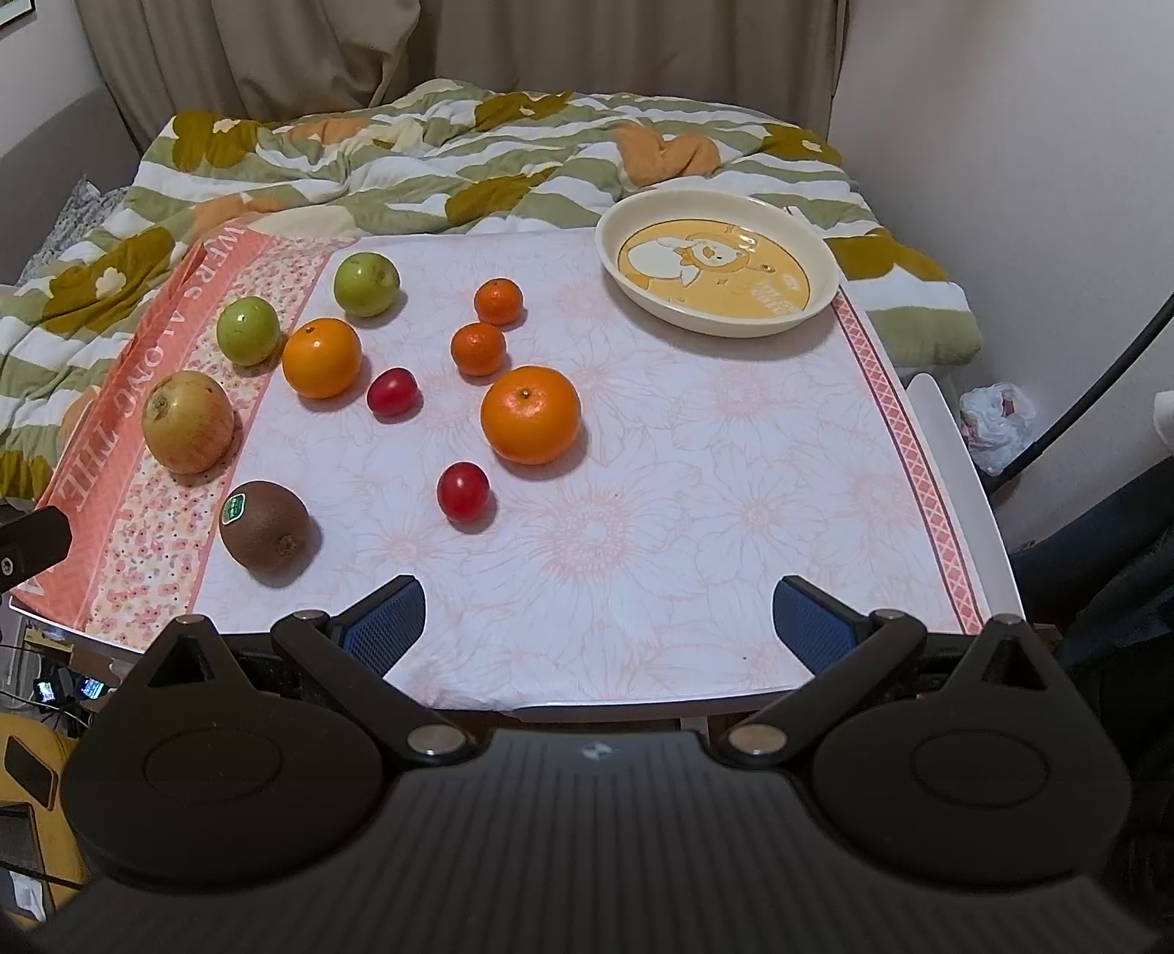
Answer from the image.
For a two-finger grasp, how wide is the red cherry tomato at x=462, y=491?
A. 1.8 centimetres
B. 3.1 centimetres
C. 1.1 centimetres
B
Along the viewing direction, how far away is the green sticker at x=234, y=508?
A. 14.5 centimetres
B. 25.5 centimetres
B
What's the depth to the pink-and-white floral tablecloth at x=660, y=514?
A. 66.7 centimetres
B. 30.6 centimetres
B
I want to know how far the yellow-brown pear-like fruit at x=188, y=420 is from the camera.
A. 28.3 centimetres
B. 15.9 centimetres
A
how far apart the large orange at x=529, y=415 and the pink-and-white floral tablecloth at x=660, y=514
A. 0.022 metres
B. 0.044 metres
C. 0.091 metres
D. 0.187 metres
C
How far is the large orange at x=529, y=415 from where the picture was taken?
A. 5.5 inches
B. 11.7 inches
B
